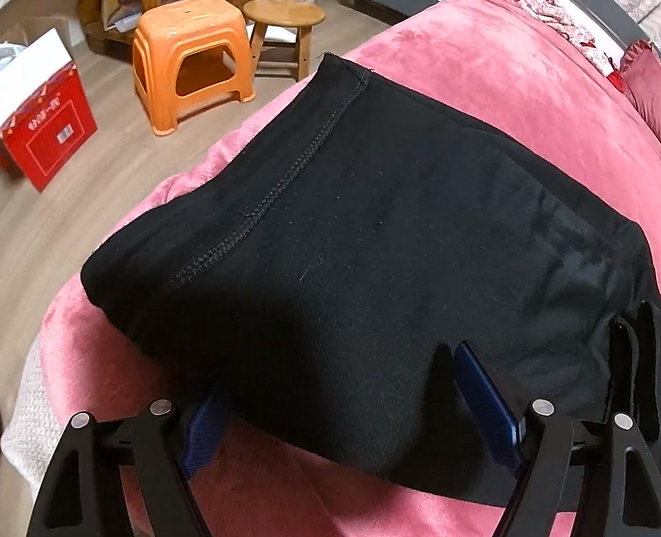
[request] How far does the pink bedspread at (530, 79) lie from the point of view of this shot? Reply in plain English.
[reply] Measured from the camera, the pink bedspread at (530, 79) is 0.30 m away.
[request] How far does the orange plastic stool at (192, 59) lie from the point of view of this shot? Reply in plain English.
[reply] Measured from the camera, the orange plastic stool at (192, 59) is 0.69 m away.
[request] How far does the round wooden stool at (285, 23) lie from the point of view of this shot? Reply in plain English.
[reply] Measured from the camera, the round wooden stool at (285, 23) is 0.64 m away.
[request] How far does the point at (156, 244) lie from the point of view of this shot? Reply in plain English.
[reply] Measured from the camera, the point at (156, 244) is 0.11 m away.
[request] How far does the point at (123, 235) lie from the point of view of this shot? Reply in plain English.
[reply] Measured from the camera, the point at (123, 235) is 0.10 m away.
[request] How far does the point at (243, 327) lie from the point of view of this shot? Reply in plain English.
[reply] Measured from the camera, the point at (243, 327) is 0.11 m away.
